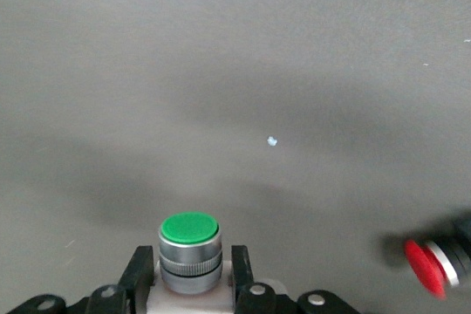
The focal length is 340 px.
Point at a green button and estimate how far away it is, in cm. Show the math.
Position in the image: (185, 227)
Edge pixels: (160, 228), (217, 228)
Size in the image = 217 − 160 = 57 px
Physical size ≈ 2.4 cm
Distance from the camera = focal length × physical size ÷ size in the image = 340 × 2.4 ÷ 57 = 14.3 cm
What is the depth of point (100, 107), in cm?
22.7
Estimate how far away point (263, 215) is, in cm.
25.3
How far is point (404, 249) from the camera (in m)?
0.246
